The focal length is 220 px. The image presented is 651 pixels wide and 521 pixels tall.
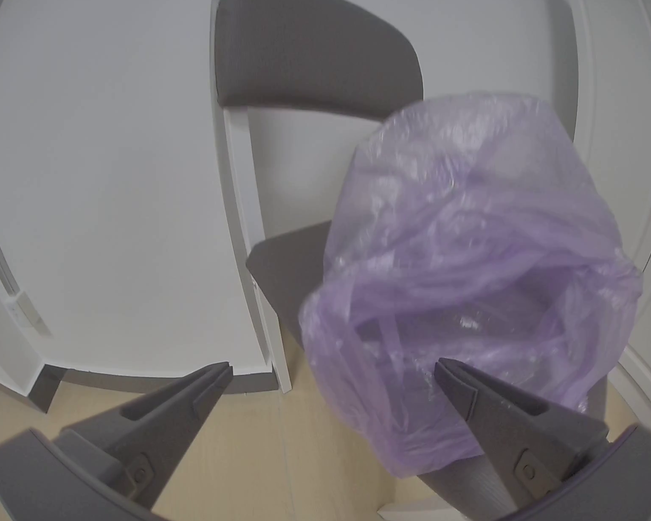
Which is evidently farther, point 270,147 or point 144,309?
point 270,147

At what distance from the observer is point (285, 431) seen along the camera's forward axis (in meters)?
0.43

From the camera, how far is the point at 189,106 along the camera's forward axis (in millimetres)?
221

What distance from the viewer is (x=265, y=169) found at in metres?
0.52

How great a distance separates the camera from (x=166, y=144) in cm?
23.6

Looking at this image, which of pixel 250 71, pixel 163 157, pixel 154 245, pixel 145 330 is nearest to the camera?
pixel 250 71

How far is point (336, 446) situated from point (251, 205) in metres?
0.52

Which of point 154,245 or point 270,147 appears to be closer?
point 154,245

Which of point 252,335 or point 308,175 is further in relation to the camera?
point 308,175

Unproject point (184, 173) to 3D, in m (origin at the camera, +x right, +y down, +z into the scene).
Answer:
(-0.196, -0.120, 0.262)

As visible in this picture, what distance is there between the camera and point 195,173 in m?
0.27

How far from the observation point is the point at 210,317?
1.246 feet

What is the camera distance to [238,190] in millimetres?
276

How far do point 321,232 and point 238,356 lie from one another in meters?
0.33

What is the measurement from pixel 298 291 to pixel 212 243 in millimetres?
187

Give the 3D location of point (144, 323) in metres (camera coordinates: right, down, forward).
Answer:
(-0.364, 0.128, 0.356)

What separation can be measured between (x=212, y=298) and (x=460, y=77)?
0.90 m

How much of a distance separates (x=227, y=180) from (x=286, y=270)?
0.16 m

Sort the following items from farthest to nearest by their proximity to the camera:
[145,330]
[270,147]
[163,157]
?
[270,147] → [145,330] → [163,157]

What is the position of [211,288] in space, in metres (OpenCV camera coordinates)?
(-0.197, 0.049, 0.353)

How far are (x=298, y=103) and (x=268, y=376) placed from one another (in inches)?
21.61

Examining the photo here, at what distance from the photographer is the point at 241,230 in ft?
1.04

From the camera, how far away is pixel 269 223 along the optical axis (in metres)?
0.59
